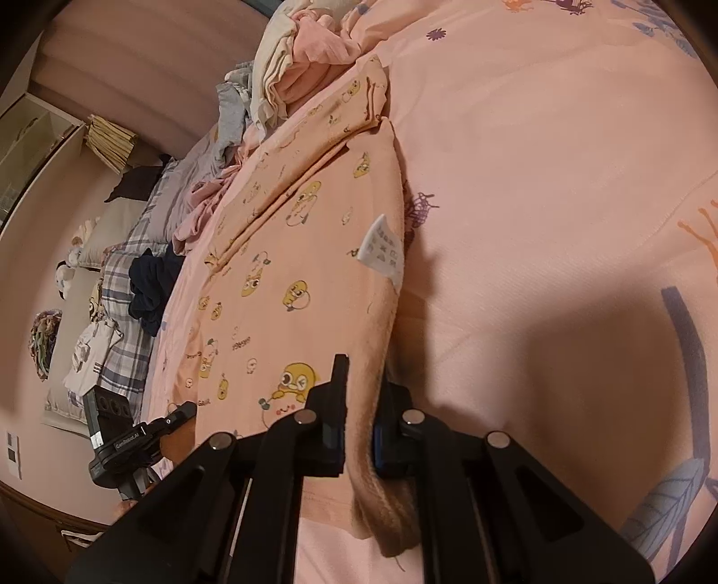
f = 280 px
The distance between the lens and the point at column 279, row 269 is 0.218 m.
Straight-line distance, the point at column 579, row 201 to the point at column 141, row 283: 0.826 m.
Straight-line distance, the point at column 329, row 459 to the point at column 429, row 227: 0.110 m.
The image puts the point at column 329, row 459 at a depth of 0.068 m.
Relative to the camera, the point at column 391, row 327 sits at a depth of 0.113 m.
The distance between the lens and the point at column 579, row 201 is 0.080 m.
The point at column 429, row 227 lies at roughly 0.130 m from the camera.
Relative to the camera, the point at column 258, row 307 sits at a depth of 0.218 m.
